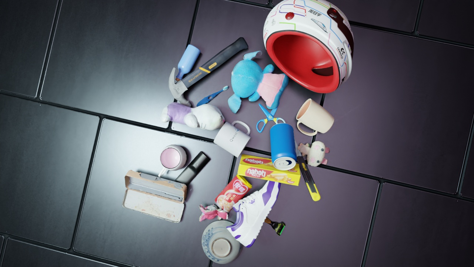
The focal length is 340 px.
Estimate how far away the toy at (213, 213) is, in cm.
116.5
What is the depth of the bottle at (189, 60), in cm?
117.8
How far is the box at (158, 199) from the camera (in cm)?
117.5
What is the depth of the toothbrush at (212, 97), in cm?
118.5
